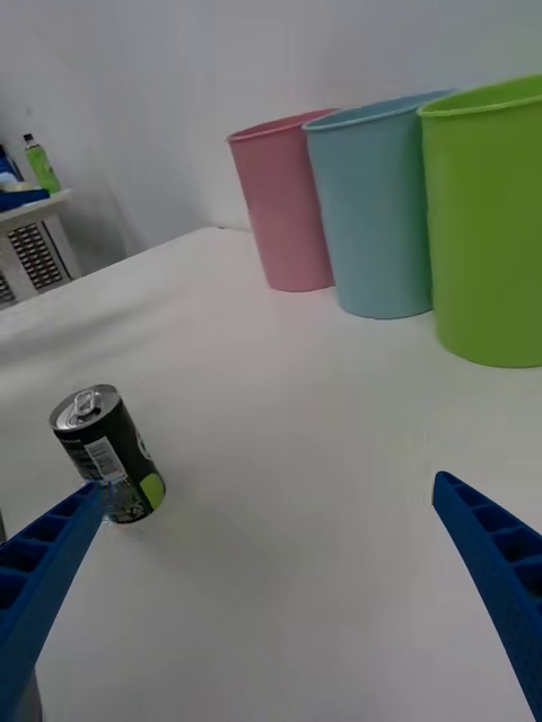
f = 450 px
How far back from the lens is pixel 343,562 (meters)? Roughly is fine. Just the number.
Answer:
0.29
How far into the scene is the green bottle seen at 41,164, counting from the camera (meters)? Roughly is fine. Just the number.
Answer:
1.60
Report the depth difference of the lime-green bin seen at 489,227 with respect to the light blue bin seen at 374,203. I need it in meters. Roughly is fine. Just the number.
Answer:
-0.12
